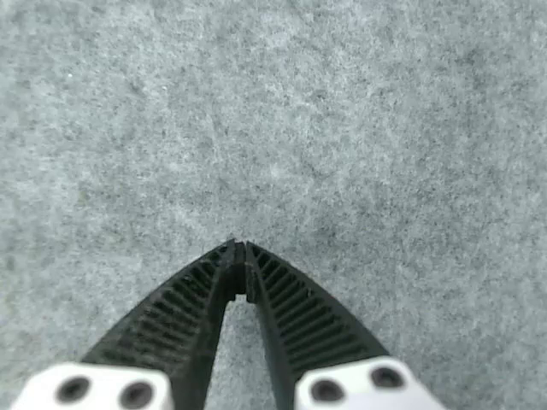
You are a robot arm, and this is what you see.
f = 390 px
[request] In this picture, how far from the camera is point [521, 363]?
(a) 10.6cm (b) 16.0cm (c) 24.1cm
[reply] (b)
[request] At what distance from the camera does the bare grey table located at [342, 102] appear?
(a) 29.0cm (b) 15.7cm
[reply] (b)
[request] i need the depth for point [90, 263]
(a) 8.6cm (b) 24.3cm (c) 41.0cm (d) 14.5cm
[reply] (d)
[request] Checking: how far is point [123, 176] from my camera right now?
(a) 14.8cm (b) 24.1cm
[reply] (a)
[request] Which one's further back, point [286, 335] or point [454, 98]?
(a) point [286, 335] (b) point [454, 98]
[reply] (b)
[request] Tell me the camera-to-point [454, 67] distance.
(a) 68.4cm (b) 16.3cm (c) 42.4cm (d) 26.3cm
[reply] (b)
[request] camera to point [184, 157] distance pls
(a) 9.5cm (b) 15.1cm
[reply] (b)
